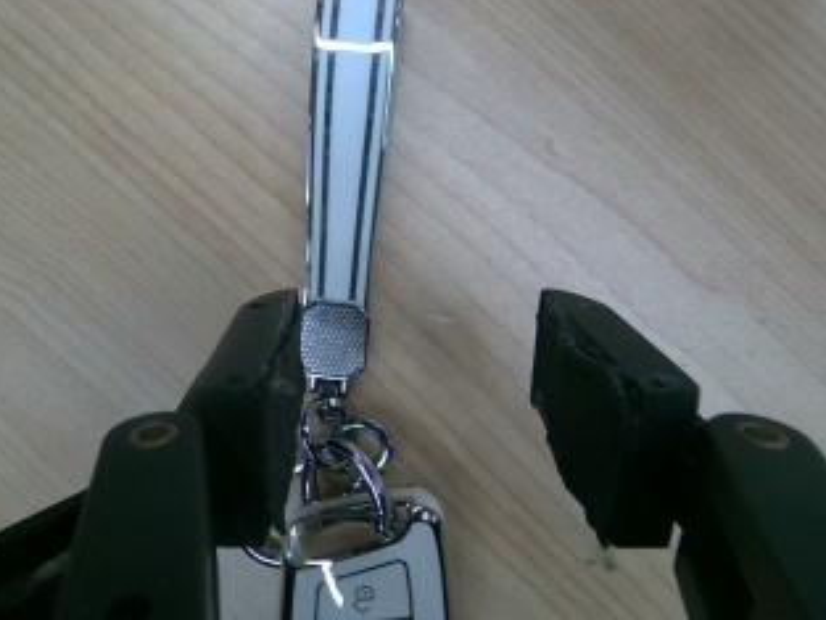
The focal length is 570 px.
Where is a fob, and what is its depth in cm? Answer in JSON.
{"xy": [376, 579], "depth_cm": 12.0}
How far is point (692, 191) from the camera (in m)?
0.134
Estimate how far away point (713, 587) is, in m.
0.063
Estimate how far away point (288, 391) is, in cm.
8.6
